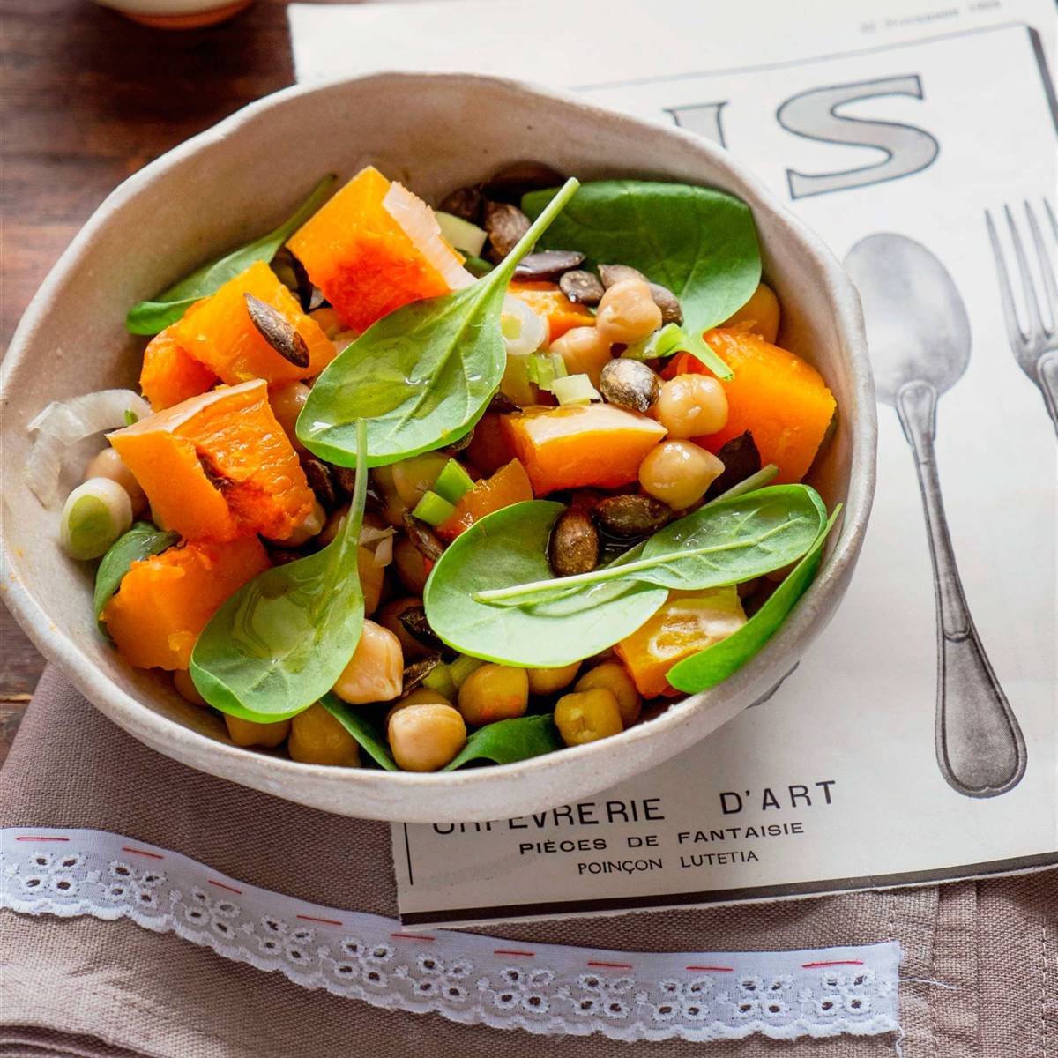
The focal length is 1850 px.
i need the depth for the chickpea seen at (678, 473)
25.8 centimeters
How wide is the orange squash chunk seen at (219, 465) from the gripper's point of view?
2.9 centimeters
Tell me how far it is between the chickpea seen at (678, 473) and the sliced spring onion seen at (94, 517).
8.3 centimeters
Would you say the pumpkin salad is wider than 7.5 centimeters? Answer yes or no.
yes
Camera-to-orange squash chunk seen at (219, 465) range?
25.3 centimeters
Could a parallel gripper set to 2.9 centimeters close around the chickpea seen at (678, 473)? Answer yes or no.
yes
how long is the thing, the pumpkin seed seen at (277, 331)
1.3 centimeters
